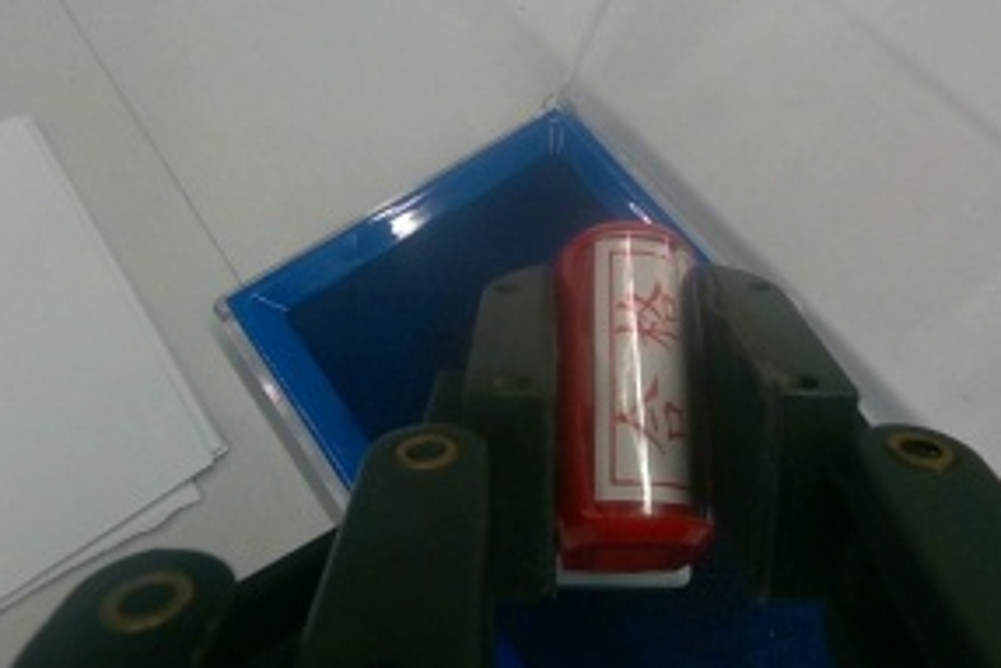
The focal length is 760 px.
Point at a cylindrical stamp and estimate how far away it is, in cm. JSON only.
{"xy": [635, 526], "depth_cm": 8.4}
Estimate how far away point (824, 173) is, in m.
0.188
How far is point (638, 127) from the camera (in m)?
0.191
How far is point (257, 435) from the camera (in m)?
0.150
